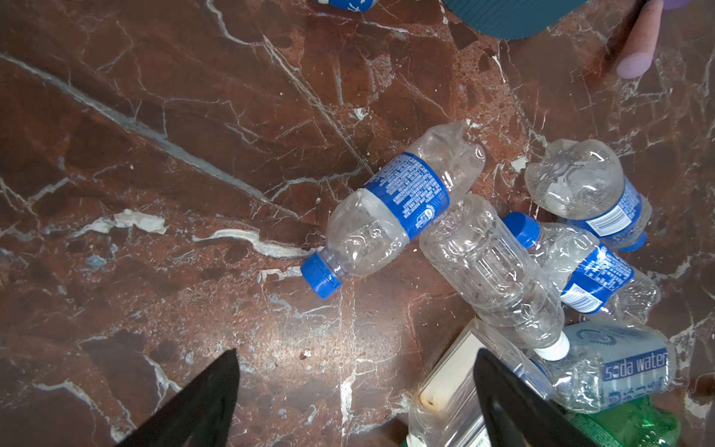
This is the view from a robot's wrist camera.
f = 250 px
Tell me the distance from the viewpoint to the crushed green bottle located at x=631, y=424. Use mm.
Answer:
Approximately 240 millimetres.
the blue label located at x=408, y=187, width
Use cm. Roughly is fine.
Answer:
I'd put it at 5 centimetres.
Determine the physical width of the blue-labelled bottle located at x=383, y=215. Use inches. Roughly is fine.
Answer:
Probably around 2 inches.
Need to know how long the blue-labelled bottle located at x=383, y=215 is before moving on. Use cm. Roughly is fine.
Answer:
Around 15 centimetres, longest side.
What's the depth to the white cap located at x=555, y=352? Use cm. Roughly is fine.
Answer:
That's 22 centimetres.
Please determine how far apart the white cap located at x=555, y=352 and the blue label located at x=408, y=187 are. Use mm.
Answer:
Approximately 199 millimetres.
